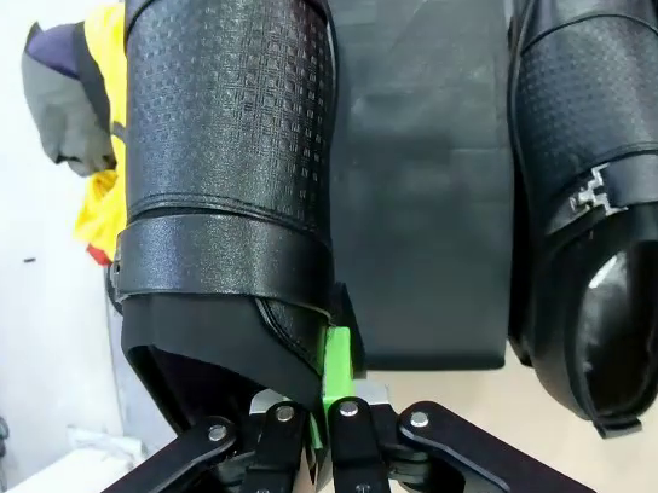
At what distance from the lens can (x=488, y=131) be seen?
0.23 metres

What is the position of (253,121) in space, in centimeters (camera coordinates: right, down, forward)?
(-2.0, -3.3, 11.0)

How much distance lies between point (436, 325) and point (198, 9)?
0.764ft

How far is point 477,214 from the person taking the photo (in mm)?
250

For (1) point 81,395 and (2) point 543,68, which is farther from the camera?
(1) point 81,395

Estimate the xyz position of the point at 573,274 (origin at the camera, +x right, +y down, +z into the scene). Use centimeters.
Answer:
(11.1, 1.3, 17.8)

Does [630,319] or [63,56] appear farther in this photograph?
[63,56]

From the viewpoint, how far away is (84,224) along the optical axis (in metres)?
0.86

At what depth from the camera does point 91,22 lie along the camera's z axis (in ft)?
1.79

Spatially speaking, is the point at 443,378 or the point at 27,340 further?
the point at 27,340

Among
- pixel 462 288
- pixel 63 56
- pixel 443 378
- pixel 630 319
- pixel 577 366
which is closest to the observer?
pixel 577 366

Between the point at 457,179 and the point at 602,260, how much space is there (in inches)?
4.14

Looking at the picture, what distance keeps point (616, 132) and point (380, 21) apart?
0.467 ft

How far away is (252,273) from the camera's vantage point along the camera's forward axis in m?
0.10

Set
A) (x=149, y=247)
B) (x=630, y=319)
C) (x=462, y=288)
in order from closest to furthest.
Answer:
(x=149, y=247) → (x=630, y=319) → (x=462, y=288)

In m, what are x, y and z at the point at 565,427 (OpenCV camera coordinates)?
(0.208, 0.159, 0.324)

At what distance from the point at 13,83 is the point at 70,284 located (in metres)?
1.01

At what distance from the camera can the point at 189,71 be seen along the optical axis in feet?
0.35

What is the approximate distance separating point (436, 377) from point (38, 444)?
7.037 feet

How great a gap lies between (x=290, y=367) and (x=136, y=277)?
0.152ft

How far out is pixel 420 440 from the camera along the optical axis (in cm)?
9.2

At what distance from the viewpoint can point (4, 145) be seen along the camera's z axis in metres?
1.58

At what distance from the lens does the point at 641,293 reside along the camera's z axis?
197mm
